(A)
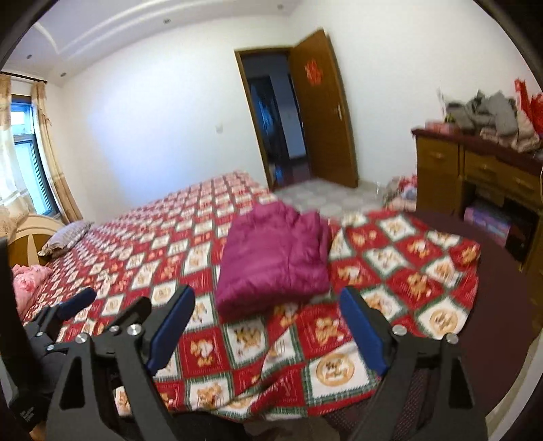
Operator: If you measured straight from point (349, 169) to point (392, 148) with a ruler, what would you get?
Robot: 0.71 metres
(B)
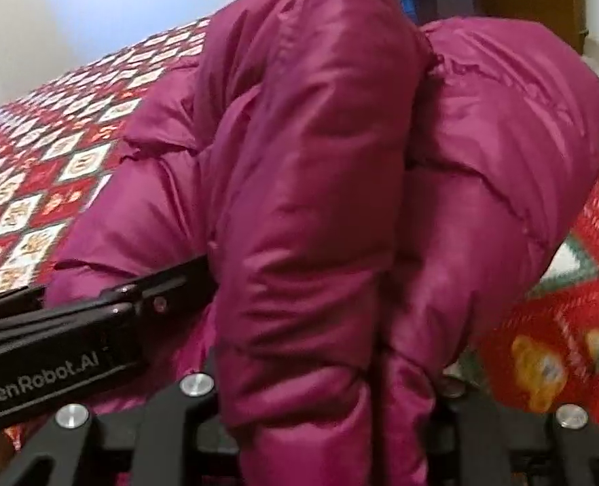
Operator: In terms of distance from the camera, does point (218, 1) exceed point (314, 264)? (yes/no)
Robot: yes
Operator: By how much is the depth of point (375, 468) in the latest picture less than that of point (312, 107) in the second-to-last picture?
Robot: 2.14 metres
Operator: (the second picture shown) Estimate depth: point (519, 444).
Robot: 0.07 metres
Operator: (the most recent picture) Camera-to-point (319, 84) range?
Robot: 0.07 metres
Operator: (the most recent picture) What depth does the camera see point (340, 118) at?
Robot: 0.08 metres
